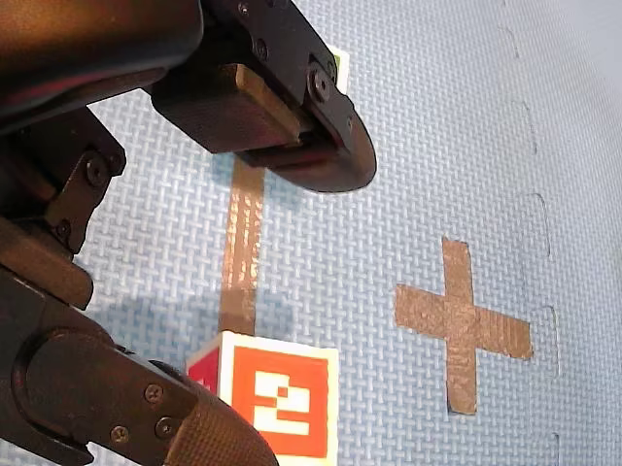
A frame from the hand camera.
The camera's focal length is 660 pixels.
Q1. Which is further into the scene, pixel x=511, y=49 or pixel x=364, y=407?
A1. It's pixel x=511, y=49.

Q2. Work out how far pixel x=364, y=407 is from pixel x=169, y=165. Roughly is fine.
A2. About 107 mm.

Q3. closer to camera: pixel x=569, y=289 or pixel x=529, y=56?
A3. Pixel x=569, y=289 is closer to the camera.

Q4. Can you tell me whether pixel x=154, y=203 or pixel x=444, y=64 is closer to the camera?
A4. pixel x=154, y=203

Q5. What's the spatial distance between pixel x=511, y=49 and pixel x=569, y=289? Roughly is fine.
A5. Just about 148 mm.

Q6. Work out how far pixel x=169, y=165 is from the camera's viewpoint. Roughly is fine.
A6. 223 mm from the camera.

